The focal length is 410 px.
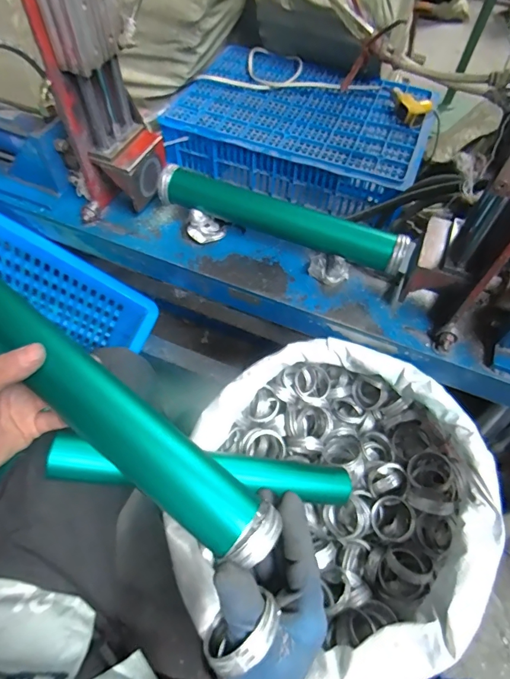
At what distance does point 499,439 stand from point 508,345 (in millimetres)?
393

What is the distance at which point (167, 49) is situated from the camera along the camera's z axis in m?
0.949

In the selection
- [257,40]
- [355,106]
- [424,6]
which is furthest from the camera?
[424,6]

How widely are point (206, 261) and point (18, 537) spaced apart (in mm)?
411

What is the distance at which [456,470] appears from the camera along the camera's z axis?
1.809ft

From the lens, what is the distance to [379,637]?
40.8 centimetres

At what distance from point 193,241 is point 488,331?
43.9 centimetres

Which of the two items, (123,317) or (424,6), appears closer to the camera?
(123,317)

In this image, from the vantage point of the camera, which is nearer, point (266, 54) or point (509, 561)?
point (509, 561)

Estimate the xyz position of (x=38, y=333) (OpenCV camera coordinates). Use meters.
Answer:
(-0.174, -0.005, 0.327)

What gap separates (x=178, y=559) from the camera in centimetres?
45.6

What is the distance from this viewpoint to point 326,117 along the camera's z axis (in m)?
1.030

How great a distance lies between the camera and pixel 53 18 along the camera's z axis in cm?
42.7

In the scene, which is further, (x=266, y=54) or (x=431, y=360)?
(x=266, y=54)

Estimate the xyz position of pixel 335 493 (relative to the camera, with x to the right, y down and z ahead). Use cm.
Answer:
(10.6, 20.2, 53.3)

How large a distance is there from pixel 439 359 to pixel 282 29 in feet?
3.203

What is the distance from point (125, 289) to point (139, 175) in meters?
0.221

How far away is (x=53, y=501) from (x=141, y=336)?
34.4 cm

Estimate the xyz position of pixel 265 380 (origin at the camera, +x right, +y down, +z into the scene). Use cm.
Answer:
(1.6, 5.8, 57.5)

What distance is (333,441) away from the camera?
24.58 inches

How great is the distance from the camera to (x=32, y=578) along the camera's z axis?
1.413ft

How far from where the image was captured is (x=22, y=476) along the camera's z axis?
18.39 inches

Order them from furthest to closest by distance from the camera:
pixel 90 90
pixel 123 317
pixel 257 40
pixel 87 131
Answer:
1. pixel 257 40
2. pixel 123 317
3. pixel 87 131
4. pixel 90 90
